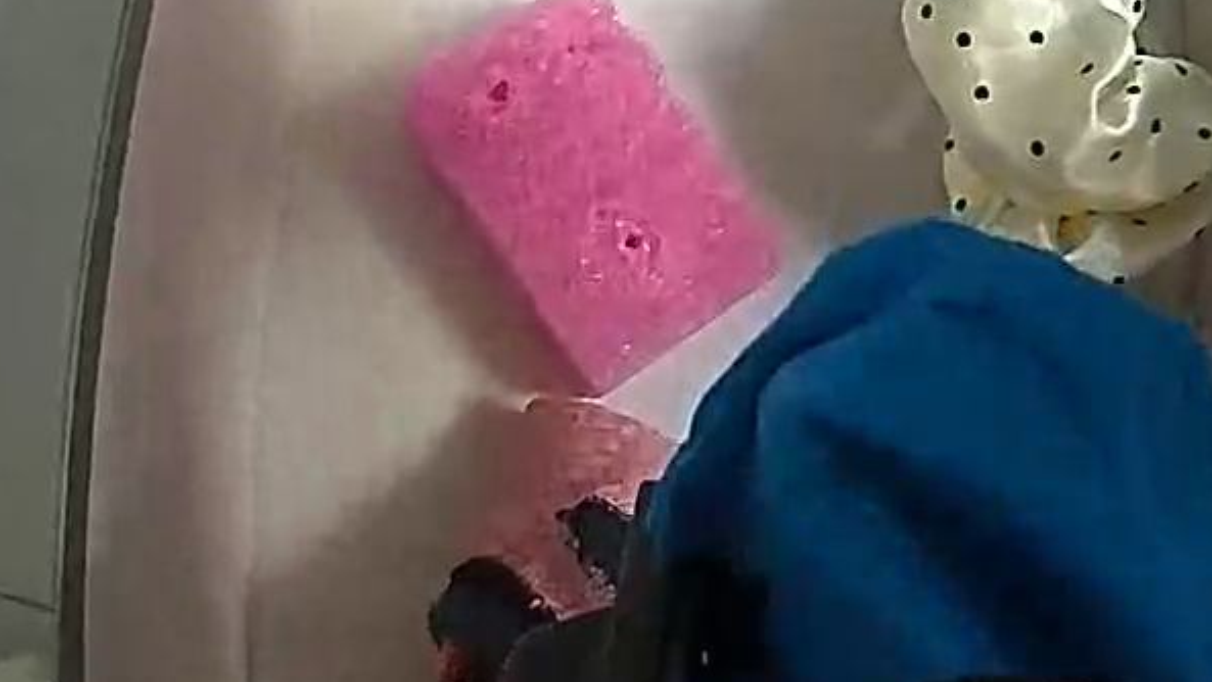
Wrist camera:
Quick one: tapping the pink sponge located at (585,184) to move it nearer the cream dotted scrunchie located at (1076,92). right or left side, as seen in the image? Left.
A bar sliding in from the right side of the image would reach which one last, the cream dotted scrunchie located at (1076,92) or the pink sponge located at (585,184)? The pink sponge.
